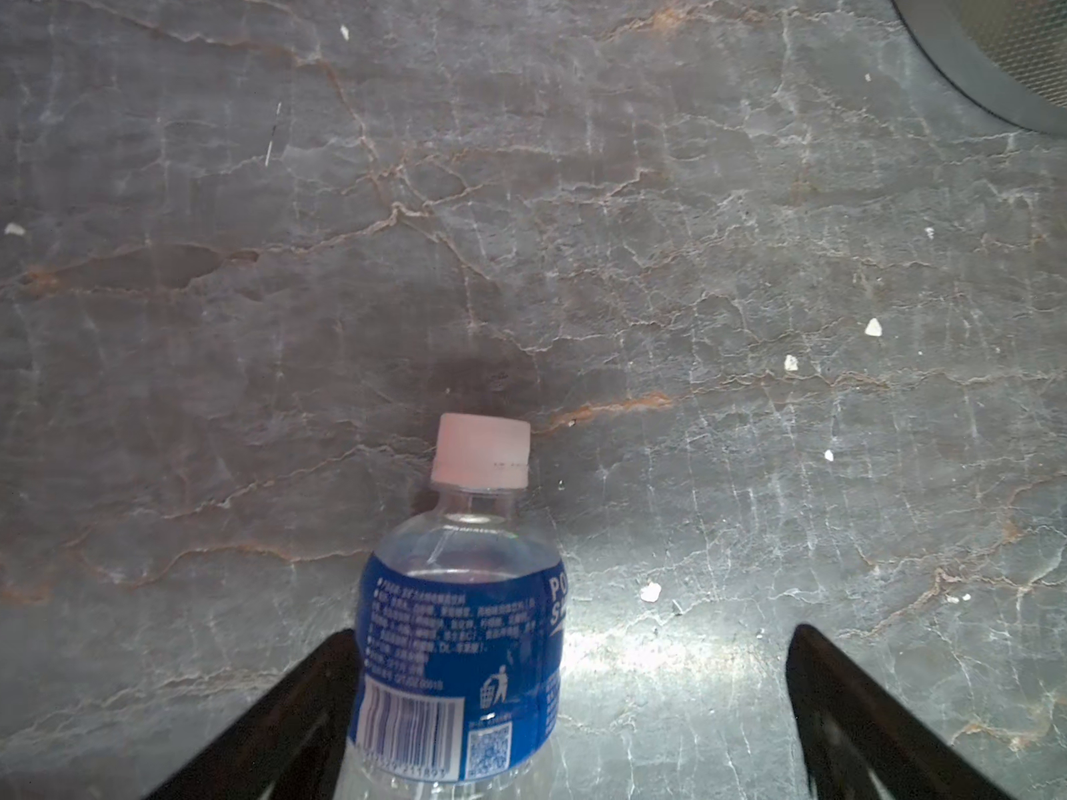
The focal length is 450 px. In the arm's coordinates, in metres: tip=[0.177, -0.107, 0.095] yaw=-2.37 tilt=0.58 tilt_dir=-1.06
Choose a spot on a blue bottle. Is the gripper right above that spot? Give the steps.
Blue bottle: pixel (456, 624)
Where the gripper would land: (548, 601)
Error right in the picture ≈ -0.025 m
Error up in the picture ≈ -0.001 m
Picture right, in the arm's axes = (cos(yaw), sin(yaw)) = (cos(-2.37), sin(-2.37)) = (-0.717, -0.697)
Picture up, in the arm's axes = (-sin(yaw), cos(yaw)) = (0.697, -0.717)
Move = error right × picture right + error up × picture up = -0.025 × (-0.717, -0.697) + (-0.001) × (0.697, -0.717) = (0.017, 0.018) m
New position = tip + move = (0.177, -0.107) + (0.017, 0.018) = (0.194, -0.089) m
Distance to move = √(0.017² + 0.018²) = 0.025 m
Lined up (within 0.02 m)? 0.025 ≥ 0.02, so no
